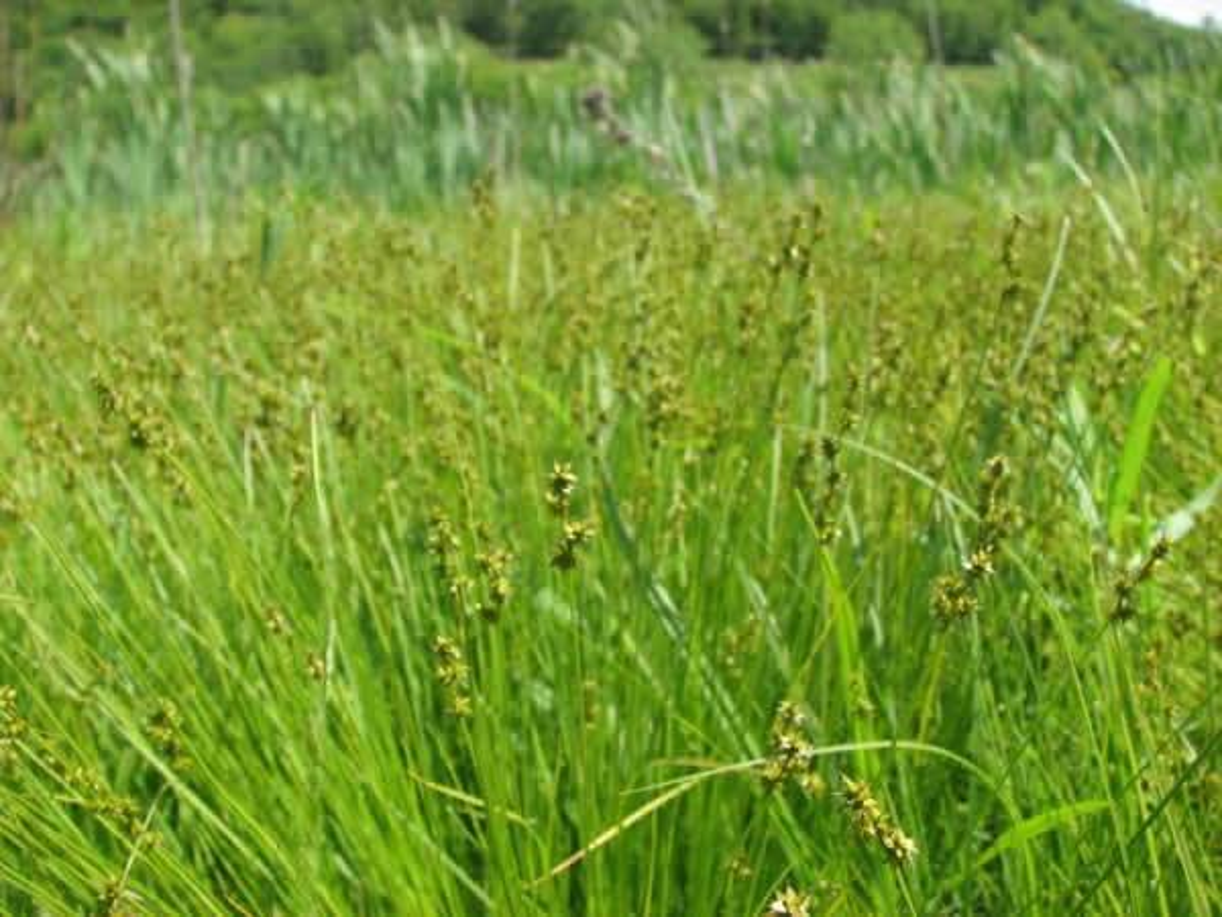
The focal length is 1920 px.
<question>Which is nearer in depth, the clump of sedge at x=876, y=822 or the narrow green leaf at x=1137, y=445? Format: JSON</question>
<answer>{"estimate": "clump of sedge"}</answer>
<question>Width of the clump of sedge at x=876, y=822 greater than 0.78 inches? Format: JSON</question>
<answer>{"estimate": false}</answer>
<question>How wide is the narrow green leaf at x=1137, y=445, so I know how far to open the claw in inches? Format: JSON</question>
<answer>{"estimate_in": 0.4}</answer>
